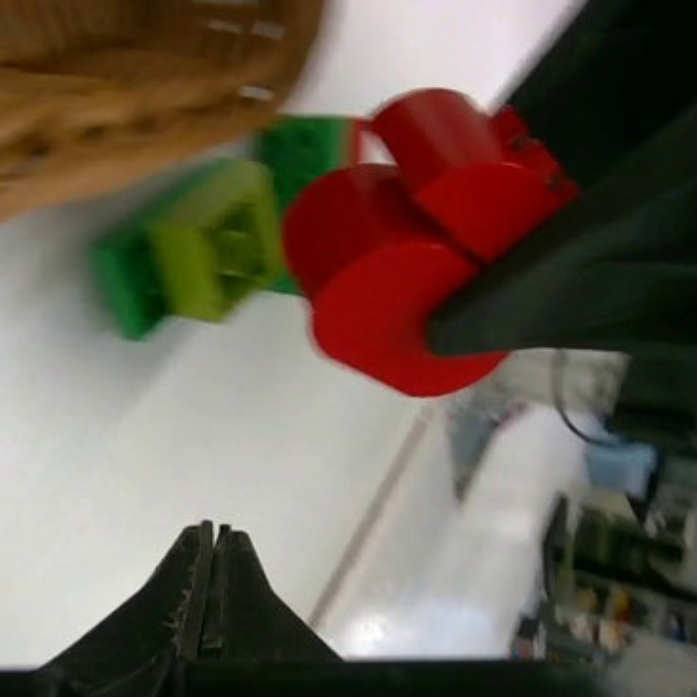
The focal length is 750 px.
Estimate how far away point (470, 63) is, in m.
0.411
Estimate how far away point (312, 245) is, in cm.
17.1
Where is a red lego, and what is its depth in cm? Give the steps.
Pixel: (384, 240)
Opposite edges: (359, 371), (473, 106)
Size in the image = √((473 − 359)² + (371 − 106)²) = 288 px
Physical size ≈ 6.4 cm
Distance = focal length × physical size ÷ size in the image = 750 × 6.4 ÷ 288 = 16.7 cm
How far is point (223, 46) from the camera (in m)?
0.175
